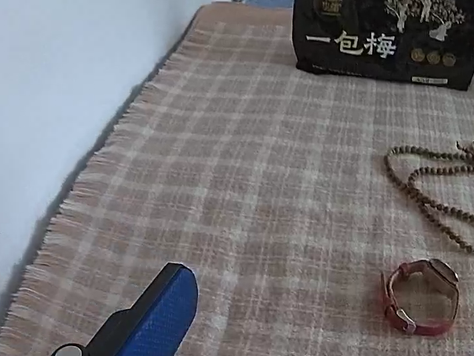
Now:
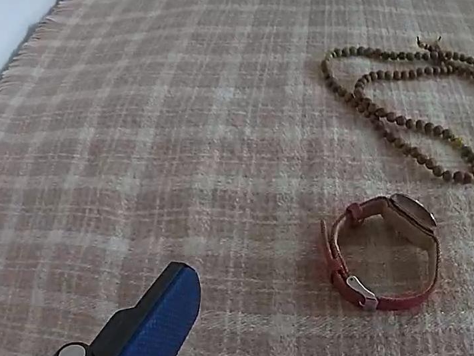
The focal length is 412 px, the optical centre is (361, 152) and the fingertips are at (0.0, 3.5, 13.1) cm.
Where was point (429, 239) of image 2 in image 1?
[452, 290]
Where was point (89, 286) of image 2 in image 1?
[207, 304]
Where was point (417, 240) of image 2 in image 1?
[444, 291]
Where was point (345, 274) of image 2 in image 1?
[396, 308]
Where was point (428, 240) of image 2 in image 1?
[452, 291]
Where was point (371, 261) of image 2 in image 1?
[412, 303]
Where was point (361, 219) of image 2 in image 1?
[408, 274]
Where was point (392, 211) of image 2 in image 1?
[429, 270]
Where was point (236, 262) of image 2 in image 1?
[320, 295]
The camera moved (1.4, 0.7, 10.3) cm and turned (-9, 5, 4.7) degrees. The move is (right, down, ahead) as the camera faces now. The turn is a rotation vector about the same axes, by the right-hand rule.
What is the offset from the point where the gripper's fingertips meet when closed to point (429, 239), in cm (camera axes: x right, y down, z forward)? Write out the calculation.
In image 1: (452, 290)
Lens distortion: too large to triangulate
Depth ≈ 20.4 cm
Right of the camera = (x − centre x) × depth / focal length = (429 − 361) × 20.4 / 412 = 3.4 cm
Down from the camera = (y − centre y) × depth / focal length = (239 − 152) × 20.4 / 412 = 4.3 cm
Offset = (right, down, depth) − fingertips = (3.4, 4.3, 20.4) − (0.0, 3.5, 13.1) = (3.4, 0.8, 7.3) cm
Would closing now pinch that exact spot? no
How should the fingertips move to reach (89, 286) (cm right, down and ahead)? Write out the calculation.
In image 1: (207, 304)
Lens distortion: too large to triangulate
Depth ≈ 17.4 cm
Right of the camera ≈ -14.4 cm
Down from the camera ≈ 7.1 cm
Offset = (right, down, depth) − fingertips = (-14.4, 7.1, 17.4) − (0.0, 3.5, 13.1) = (-14.4, 3.6, 4.3) cm
Would closing now pinch that exact spot? no
